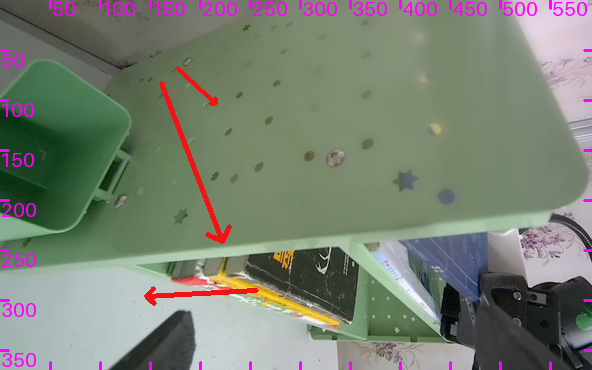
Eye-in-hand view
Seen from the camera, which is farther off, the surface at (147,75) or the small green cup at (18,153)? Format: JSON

{"estimate": "surface at (147,75)"}

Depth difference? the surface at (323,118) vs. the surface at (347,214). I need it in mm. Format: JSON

{"estimate_mm": 32}

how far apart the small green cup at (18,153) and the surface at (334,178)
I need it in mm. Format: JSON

{"estimate_mm": 263}

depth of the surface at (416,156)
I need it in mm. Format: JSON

{"estimate_mm": 114}

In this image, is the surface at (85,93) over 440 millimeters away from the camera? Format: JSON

{"estimate": false}

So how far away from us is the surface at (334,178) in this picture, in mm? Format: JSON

{"estimate_mm": 130}

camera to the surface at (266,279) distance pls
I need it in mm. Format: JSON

{"estimate_mm": 220}

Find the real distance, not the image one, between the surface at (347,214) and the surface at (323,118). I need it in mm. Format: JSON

{"estimate_mm": 55}

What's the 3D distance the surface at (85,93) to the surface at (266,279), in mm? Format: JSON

{"estimate_mm": 174}

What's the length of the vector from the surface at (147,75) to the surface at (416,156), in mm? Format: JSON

{"estimate_mm": 278}

